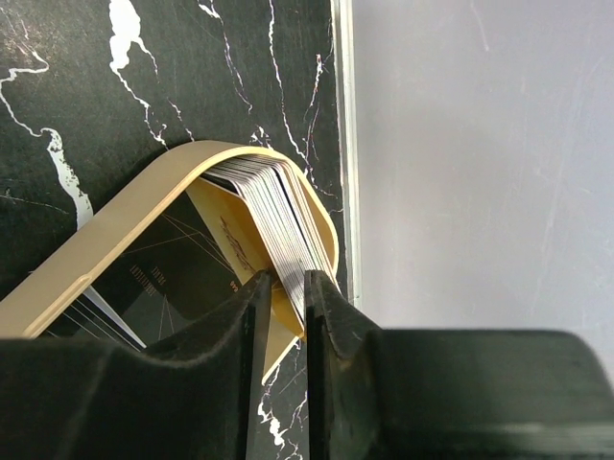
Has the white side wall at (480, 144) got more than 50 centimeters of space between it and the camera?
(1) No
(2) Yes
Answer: 1
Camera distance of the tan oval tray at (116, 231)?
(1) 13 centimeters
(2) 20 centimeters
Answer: 1
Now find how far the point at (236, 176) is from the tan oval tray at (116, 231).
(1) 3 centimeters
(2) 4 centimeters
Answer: 2
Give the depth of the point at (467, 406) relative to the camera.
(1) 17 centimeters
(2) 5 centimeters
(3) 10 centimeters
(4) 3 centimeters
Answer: 4
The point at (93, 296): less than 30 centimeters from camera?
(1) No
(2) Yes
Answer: 2
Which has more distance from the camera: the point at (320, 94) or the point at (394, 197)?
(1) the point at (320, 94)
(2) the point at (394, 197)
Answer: 2
